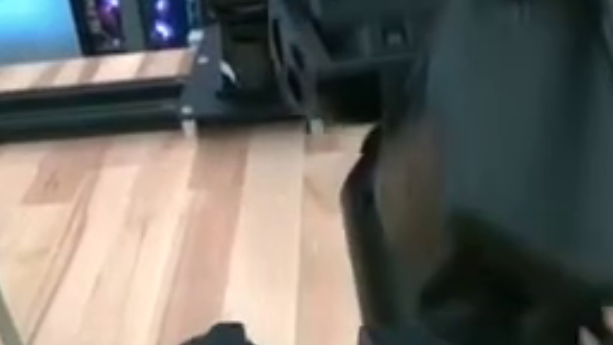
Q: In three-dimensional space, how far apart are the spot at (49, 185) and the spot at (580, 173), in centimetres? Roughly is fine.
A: 54
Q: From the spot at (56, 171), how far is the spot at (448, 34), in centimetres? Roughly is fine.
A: 54
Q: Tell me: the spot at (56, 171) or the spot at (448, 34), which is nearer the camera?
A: spot at (448, 34)
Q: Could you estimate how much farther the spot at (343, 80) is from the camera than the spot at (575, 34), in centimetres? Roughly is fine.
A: 5
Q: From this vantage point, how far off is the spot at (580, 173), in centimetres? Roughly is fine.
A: 13
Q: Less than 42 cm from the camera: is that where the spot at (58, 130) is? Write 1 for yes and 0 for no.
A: 0
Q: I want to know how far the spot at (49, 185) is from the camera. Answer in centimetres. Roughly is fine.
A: 61
